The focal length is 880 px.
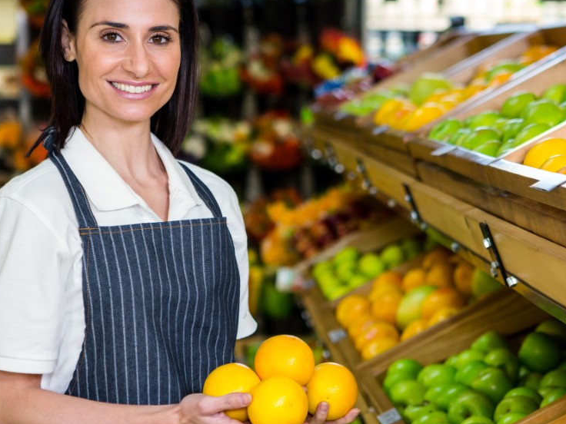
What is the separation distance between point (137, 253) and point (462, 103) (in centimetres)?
115

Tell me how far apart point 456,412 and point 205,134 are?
354 centimetres

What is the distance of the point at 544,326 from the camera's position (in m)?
2.06

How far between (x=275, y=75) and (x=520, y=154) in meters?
3.67

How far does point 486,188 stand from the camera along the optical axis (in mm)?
1559

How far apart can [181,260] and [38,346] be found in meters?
0.29

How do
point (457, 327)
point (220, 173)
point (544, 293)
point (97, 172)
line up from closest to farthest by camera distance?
point (544, 293) < point (97, 172) < point (457, 327) < point (220, 173)

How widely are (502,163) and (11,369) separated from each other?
2.77ft

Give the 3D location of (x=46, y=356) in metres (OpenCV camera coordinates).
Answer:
(-0.35, 0.22, 1.35)

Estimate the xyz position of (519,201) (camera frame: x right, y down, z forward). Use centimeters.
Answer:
(38, -2, 138)

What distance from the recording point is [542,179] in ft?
4.13

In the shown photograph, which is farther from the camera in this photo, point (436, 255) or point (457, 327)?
point (436, 255)

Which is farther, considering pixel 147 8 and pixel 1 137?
pixel 1 137

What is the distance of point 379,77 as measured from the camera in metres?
3.81

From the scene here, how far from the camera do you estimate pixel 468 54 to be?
3535mm

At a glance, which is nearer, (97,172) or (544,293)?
(544,293)

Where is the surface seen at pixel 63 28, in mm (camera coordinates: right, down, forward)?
(-368, -310, 1533)

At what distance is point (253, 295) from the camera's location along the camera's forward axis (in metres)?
4.43

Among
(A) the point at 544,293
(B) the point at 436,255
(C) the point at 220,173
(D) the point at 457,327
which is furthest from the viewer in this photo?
(C) the point at 220,173

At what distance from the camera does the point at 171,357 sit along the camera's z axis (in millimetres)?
1494

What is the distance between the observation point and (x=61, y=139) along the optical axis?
5.09 ft

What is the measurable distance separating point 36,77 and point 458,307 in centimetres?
360

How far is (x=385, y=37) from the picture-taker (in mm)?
7042
